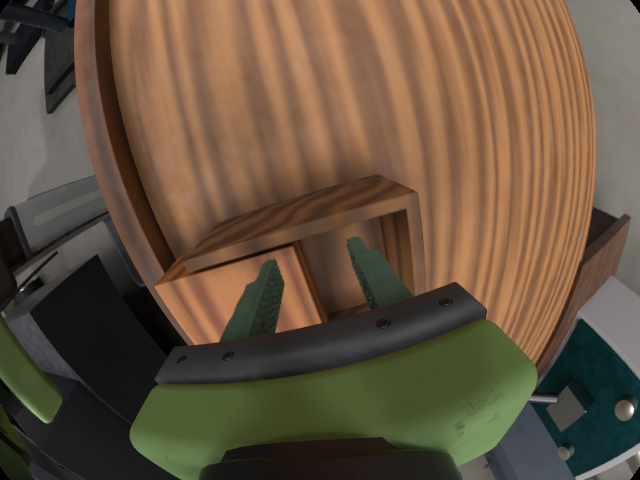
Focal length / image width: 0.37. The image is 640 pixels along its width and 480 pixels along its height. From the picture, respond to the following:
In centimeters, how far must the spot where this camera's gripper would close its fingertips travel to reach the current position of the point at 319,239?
12.4

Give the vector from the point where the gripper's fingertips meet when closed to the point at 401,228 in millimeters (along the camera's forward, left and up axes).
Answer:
(36, -84, 29)

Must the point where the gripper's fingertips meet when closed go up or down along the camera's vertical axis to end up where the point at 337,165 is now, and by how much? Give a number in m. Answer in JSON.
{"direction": "up", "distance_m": 0.109}

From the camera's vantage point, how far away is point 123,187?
0.223m

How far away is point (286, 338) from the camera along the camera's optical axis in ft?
0.230

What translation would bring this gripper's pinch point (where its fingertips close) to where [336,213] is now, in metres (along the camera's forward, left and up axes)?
(0.006, -0.018, 0.039)

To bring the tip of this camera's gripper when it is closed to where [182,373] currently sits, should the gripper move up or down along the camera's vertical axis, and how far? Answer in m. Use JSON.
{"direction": "down", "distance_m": 0.027}

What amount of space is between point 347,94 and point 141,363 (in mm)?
1399

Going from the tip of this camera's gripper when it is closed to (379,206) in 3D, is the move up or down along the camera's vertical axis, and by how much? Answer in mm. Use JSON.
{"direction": "up", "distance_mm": 45}

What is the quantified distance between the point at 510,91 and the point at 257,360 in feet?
1.527

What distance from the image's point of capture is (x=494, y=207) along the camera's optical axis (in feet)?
1.046

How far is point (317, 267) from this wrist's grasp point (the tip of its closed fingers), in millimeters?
140

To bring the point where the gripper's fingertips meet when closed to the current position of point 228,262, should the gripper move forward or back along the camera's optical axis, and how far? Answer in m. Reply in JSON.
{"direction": "forward", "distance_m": 0.034}

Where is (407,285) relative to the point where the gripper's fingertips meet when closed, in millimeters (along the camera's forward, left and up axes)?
(66, -103, -33)

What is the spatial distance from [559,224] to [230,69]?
2.311ft

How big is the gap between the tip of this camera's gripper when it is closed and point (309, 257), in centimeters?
13.2

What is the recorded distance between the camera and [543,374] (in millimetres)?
690

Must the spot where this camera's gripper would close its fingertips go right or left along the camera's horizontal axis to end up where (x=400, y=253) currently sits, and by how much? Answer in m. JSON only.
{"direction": "right", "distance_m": 0.092}

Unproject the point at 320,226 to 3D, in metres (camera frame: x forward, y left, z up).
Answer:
(0.192, 0.000, 0.011)

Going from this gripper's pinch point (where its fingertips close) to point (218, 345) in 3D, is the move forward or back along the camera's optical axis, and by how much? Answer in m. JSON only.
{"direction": "back", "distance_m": 0.112}
